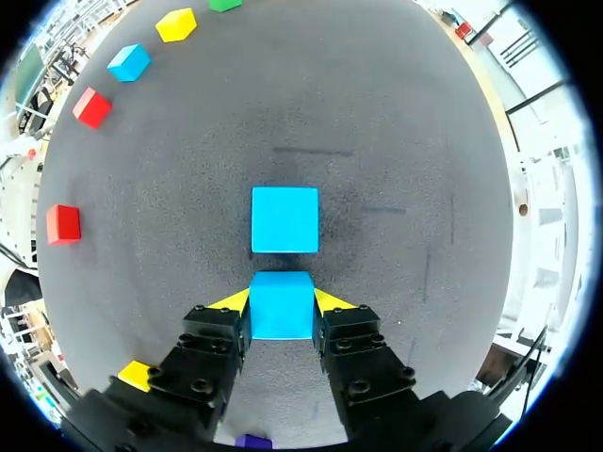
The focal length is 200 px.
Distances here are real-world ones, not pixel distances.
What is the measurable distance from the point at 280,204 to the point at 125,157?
0.134 metres

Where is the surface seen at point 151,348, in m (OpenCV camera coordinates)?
(-0.111, 0.104, 0.105)

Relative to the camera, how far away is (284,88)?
0.122 meters

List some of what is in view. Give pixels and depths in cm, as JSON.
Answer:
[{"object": "blue cube", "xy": [281, 319], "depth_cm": 8.3}]

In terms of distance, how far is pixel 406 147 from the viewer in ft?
0.413

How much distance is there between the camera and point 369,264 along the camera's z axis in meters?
0.119

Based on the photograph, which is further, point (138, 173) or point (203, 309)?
point (138, 173)

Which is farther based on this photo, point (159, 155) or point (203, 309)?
point (159, 155)

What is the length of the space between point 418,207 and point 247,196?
0.120 metres

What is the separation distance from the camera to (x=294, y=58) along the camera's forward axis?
12.5 centimetres

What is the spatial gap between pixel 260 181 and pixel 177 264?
7.5cm

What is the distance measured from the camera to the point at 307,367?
0.370ft

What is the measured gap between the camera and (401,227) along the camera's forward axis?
0.400 feet

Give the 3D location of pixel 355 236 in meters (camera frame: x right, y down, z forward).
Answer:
(0.042, 0.011, 0.120)

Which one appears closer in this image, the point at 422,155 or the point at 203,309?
the point at 203,309

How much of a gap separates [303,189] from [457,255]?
0.495 feet

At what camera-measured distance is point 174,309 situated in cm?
10.9

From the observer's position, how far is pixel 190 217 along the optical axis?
11.4 centimetres
